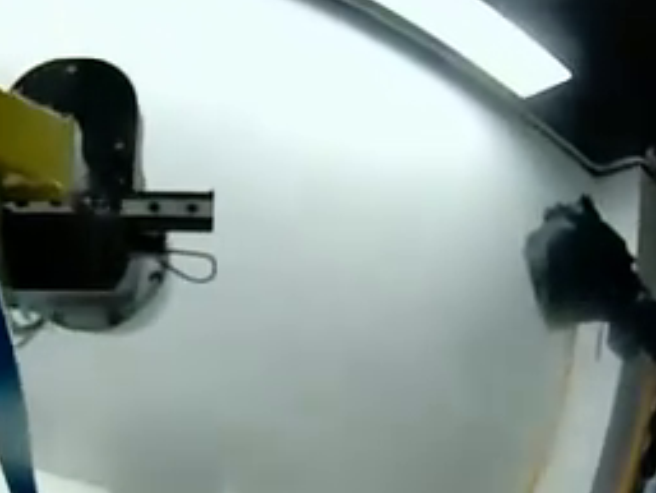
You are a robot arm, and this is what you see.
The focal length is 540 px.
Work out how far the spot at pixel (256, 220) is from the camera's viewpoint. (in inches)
67.6 in

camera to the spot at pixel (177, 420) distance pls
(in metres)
1.497 m

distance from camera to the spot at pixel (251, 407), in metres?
1.604 m

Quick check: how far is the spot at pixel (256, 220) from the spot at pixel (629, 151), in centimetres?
208.6 cm

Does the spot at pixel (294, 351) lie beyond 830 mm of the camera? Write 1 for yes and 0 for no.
1

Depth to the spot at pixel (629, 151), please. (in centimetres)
255.6 cm

